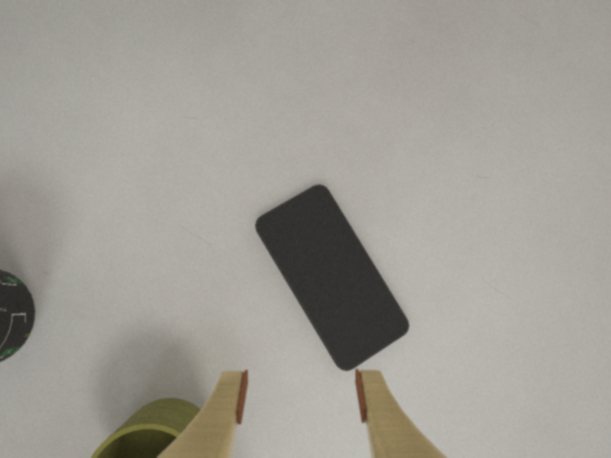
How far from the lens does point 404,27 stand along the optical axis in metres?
0.481

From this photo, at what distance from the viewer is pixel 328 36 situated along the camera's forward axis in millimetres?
471

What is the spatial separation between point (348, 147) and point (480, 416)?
0.839 feet

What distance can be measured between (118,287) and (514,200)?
34.8 cm

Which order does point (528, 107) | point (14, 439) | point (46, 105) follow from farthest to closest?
point (528, 107), point (46, 105), point (14, 439)

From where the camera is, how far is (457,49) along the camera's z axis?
48.3 cm

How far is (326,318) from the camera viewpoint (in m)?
0.426

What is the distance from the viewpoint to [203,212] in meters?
0.436

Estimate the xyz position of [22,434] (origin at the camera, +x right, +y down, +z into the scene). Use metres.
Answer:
(-0.212, 0.154, 0.398)

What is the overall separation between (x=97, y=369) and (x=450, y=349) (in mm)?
286

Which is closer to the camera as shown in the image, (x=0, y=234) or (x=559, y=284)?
(x=0, y=234)

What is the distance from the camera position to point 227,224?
17.21 inches

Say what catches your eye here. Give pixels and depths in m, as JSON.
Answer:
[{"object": "phone", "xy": [332, 277], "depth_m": 0.432}]

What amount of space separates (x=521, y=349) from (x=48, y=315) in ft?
1.284

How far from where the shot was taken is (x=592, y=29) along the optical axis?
0.502 m

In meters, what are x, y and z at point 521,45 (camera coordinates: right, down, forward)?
(0.206, -0.175, 0.491)

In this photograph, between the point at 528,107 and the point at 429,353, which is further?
the point at 528,107

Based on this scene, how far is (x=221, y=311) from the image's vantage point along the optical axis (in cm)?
42.6
